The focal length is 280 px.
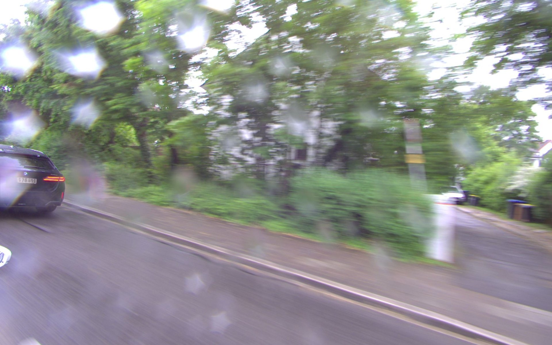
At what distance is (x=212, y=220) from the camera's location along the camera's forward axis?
8295 mm

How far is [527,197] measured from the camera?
16.1 metres

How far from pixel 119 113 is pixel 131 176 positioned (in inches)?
123

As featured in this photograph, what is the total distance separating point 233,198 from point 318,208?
123 inches

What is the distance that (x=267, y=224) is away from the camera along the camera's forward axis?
788 centimetres

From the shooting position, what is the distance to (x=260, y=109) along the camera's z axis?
7.66m

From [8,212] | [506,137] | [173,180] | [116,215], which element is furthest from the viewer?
[506,137]

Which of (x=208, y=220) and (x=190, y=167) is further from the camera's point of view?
(x=190, y=167)

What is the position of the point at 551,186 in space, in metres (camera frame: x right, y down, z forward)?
(12.35, 0.27, 12.78)

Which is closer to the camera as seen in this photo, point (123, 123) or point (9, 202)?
point (9, 202)

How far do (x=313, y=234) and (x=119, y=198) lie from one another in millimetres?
7635

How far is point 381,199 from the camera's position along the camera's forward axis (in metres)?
6.22

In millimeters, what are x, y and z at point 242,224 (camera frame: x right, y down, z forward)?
(-976, 1200, 8020)

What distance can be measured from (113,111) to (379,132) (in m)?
8.85

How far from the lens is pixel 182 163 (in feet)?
43.9

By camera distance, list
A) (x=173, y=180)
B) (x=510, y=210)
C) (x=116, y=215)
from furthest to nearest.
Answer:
(x=510, y=210), (x=173, y=180), (x=116, y=215)

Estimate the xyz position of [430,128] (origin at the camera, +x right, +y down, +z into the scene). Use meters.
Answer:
(5.23, -1.71, 9.70)

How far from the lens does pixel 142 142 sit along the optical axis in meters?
14.5

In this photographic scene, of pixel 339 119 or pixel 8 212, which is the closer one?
pixel 8 212

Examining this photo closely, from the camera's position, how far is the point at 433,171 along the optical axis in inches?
336

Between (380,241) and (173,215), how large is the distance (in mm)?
5829

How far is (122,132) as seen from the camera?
1878 cm

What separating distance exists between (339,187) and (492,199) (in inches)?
657
